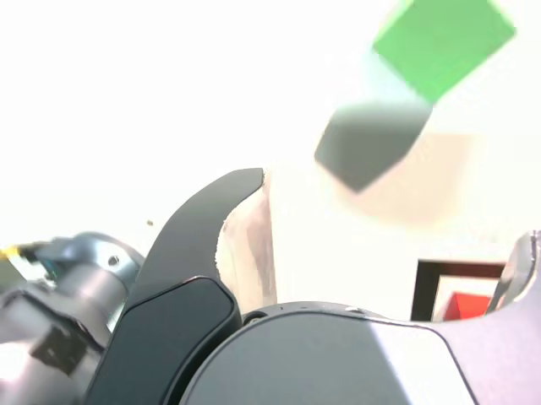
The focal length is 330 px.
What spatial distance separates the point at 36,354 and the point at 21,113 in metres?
0.20

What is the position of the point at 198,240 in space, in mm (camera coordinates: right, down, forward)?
(-18, 9, 83)

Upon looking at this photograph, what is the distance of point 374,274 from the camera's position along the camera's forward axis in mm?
279

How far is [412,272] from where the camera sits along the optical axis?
0.27 metres

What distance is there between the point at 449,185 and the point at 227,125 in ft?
0.51

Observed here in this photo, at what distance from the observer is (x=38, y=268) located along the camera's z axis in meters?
0.39

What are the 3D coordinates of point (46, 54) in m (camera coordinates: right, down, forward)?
(-0.157, -0.105, 0.231)

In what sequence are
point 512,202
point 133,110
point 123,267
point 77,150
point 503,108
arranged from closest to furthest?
point 503,108
point 512,202
point 133,110
point 77,150
point 123,267

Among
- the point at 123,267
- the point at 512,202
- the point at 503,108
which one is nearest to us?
the point at 503,108

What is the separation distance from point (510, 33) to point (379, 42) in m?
0.05

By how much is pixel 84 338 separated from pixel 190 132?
0.689 ft

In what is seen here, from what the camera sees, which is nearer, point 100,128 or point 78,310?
point 100,128

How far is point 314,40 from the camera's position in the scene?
0.611 feet

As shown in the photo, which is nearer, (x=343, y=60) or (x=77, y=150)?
(x=343, y=60)

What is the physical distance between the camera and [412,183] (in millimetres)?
223

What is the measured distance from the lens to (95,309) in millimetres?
307

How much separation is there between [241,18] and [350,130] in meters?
0.09

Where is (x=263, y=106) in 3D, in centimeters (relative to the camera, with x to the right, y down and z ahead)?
(-0.3, -6.3, 21.6)

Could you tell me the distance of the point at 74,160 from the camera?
0.28 metres

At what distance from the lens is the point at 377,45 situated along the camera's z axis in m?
0.15

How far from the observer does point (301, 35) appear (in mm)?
186

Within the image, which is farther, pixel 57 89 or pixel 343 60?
pixel 57 89

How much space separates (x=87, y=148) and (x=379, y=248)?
0.827 feet
